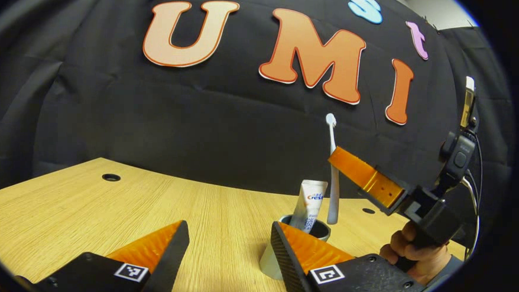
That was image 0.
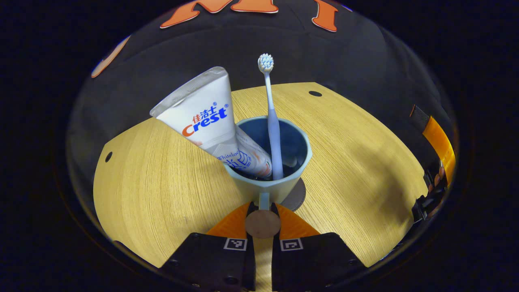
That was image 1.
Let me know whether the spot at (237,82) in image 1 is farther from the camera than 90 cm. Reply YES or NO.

NO

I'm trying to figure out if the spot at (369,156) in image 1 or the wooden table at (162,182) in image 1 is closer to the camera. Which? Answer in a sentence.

For the spot at (369,156) in image 1 versus the wooden table at (162,182) in image 1, closer to the camera is the wooden table at (162,182) in image 1.

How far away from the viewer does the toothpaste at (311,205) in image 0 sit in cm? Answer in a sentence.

The range from the camera to the toothpaste at (311,205) in image 0 is 24.5 cm.

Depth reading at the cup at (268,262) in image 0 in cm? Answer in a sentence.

The camera sees the cup at (268,262) in image 0 at a depth of 24.5 cm.

